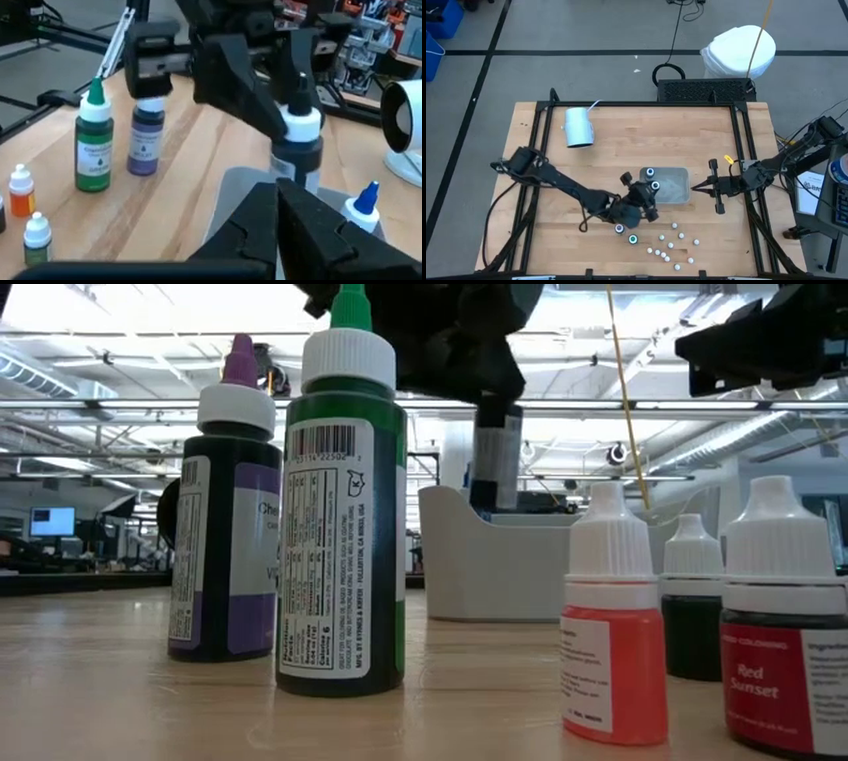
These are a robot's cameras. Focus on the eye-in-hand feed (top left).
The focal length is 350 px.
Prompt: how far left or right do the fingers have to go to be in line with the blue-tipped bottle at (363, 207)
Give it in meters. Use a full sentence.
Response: To be in line with the blue-tipped bottle at (363, 207), the fingertips should slide 0.079 meters to the right.

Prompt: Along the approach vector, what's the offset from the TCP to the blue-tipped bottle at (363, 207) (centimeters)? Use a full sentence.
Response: The fingertips would draw level with the blue-tipped bottle at (363, 207) after a forward move of 12.9 centimeters.

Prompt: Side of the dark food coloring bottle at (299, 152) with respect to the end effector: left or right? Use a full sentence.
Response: Relative to the end effector, the dark food coloring bottle at (299, 152) falls on the right.

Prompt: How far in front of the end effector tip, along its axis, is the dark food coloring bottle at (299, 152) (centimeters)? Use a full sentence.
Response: The fingertips would draw level with the dark food coloring bottle at (299, 152) after a forward move of 11.0 centimeters.

